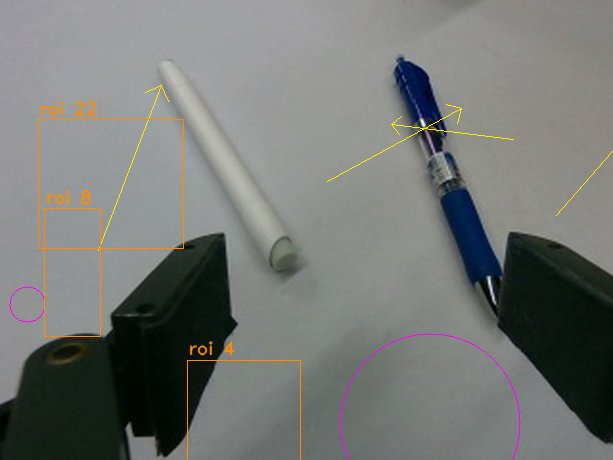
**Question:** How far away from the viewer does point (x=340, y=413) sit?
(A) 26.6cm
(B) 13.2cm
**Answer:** (B)

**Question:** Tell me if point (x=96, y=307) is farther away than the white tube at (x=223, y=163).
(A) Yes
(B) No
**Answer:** (B)

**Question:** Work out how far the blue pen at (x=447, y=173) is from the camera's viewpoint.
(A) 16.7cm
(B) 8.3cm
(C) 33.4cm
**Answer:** (A)

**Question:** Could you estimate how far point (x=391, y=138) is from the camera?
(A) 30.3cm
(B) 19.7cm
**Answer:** (B)

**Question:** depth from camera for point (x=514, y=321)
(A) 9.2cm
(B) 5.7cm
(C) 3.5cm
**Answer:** (A)

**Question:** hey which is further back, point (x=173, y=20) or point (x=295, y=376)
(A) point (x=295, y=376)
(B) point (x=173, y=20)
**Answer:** (B)

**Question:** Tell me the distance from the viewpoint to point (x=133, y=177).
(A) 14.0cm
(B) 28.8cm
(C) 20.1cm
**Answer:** (C)

